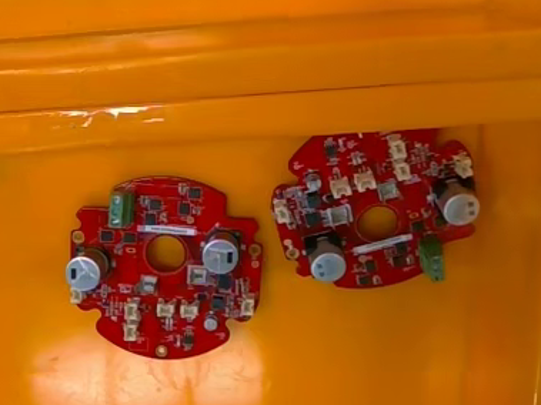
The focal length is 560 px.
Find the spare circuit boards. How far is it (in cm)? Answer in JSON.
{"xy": [166, 264], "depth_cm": 27.2}
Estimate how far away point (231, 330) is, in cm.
28.7
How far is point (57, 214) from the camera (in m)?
0.269
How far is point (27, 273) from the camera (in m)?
0.280
